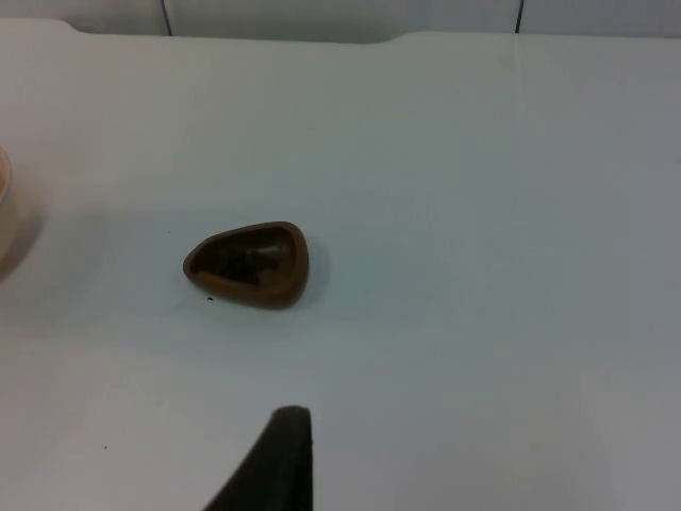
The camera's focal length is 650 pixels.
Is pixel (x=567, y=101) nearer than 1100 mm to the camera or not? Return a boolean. true
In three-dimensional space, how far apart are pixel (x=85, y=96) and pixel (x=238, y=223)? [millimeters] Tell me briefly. Looks like 260 mm.
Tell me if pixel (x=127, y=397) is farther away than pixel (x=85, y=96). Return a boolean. false
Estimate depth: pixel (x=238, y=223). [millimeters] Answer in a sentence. It's 543 mm away.
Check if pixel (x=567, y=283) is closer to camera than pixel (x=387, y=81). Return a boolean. true
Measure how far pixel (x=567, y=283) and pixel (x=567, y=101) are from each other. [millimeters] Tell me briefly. Looks like 232 mm.
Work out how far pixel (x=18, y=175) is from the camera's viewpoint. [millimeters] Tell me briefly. 595 mm or so.
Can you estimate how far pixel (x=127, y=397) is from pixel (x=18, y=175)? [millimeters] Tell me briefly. Approximately 276 mm.
